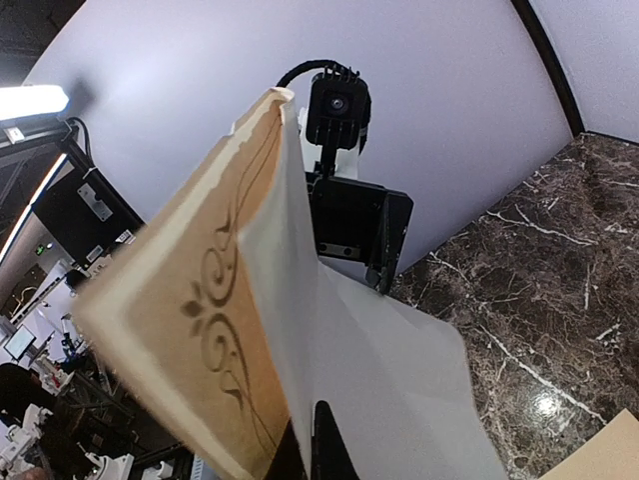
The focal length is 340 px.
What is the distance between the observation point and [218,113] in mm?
638

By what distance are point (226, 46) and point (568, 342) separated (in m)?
0.765

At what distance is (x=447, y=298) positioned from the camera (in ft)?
1.936

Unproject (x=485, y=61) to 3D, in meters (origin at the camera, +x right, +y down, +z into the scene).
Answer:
(0.388, -0.395, 0.618)

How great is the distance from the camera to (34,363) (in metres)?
2.271

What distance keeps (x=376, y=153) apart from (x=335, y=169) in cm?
46.5

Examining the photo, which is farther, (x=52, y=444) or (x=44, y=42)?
(x=44, y=42)

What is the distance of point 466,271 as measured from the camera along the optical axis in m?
0.609

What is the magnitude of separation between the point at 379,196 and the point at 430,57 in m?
0.546

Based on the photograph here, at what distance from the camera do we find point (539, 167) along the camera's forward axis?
28.05 inches

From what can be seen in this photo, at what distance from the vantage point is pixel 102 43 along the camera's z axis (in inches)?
21.75

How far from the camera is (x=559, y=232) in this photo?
0.501 metres

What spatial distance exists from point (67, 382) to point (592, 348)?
3.295 m

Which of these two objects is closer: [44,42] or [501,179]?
[501,179]

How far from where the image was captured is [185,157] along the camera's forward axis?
26.24 inches

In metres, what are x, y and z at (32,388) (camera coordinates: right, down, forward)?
(-2.323, 1.233, 2.021)

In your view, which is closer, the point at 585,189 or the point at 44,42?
the point at 585,189

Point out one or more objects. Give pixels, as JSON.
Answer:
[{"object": "cream scroll-bordered page", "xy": [180, 300]}, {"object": "white sheet", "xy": [399, 381]}]
